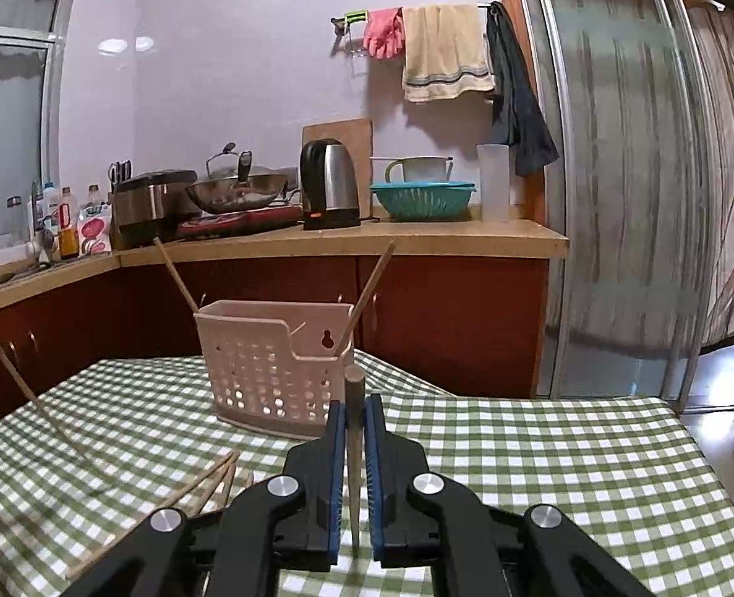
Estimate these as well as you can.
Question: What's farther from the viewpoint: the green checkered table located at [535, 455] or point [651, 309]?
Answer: point [651, 309]

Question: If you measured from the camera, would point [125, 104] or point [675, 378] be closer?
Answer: point [675, 378]

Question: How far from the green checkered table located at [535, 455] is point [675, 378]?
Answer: approximately 147.7 cm

